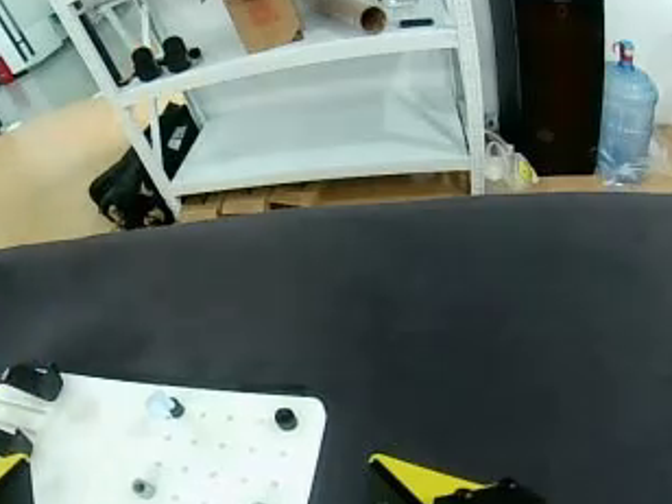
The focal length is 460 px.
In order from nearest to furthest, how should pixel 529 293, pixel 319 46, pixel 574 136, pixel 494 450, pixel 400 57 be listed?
pixel 494 450, pixel 529 293, pixel 319 46, pixel 574 136, pixel 400 57

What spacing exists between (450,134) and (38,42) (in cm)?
357.4

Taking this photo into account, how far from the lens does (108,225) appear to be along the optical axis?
1846mm

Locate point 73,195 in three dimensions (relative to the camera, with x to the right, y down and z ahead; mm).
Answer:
(-1372, -336, 2164)

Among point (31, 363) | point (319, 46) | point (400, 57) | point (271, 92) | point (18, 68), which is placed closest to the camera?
point (31, 363)

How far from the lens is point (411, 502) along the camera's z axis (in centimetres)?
8.5

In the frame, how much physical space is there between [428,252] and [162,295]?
0.747 feet

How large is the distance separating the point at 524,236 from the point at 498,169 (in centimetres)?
115.9

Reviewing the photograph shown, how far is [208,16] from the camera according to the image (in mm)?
1569

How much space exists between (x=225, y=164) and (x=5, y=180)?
2113 millimetres

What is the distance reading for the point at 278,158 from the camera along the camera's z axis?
5.425 ft

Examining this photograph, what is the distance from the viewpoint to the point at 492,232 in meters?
0.37

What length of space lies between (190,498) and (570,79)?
5.022 feet

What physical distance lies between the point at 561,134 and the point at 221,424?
1.54 meters

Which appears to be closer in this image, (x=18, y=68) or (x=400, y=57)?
(x=400, y=57)

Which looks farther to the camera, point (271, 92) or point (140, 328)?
point (271, 92)

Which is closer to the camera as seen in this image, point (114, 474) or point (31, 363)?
point (114, 474)

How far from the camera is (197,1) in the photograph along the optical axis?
1526 mm

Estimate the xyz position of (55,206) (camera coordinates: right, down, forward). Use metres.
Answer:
(-1.466, -0.280, 2.128)

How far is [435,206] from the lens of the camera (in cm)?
40.0

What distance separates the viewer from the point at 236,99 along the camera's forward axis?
1953mm

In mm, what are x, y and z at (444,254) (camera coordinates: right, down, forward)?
(86, 0, 358)

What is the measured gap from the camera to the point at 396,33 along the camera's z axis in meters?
1.18
